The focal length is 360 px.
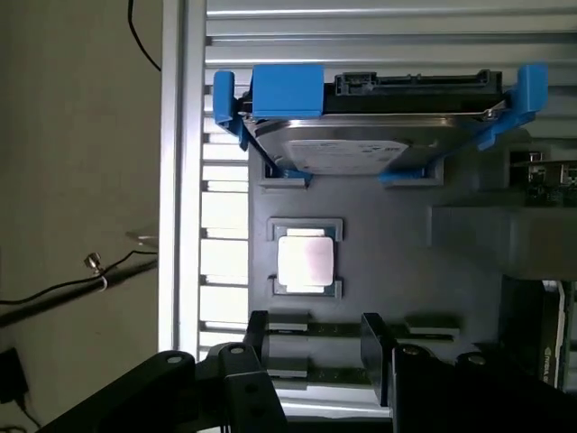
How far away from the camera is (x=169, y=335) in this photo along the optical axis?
29.9 centimetres

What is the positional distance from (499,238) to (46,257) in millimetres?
1420

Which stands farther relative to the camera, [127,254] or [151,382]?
[127,254]

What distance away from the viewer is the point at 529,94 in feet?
0.379

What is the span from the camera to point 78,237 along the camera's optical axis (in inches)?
47.26

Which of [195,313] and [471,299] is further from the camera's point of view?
[195,313]

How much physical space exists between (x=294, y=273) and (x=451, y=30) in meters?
0.225

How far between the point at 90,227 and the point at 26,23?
2.426 ft

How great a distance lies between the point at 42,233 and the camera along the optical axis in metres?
1.218

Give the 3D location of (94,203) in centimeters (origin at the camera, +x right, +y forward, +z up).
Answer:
(-65.5, 119.1, 5.8)

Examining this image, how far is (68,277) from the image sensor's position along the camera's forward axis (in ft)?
3.966

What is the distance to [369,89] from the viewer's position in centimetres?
13.0

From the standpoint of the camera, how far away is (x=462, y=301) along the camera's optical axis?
0.270 meters

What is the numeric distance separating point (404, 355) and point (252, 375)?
0.047 m

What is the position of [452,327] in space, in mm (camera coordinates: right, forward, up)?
(120, 257, -78)

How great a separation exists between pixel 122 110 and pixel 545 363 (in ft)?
4.199

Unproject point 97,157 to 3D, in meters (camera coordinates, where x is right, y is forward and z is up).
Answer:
(-0.641, 1.186, 0.212)

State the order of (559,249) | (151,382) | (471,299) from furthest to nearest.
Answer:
1. (471,299)
2. (559,249)
3. (151,382)

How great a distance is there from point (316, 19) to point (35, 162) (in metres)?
1.298

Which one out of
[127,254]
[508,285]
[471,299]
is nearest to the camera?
[508,285]

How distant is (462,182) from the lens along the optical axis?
0.269m

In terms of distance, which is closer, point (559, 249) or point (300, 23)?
point (559, 249)

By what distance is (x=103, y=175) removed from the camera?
1.185 meters
